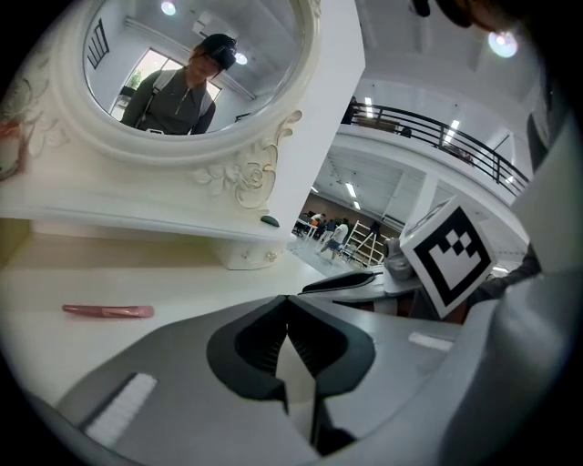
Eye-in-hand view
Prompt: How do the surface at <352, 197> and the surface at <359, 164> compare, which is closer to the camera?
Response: surface at <359, 164>

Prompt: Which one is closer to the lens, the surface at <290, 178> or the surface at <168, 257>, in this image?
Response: surface at <168, 257>

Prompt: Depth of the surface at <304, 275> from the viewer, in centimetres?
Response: 38.6

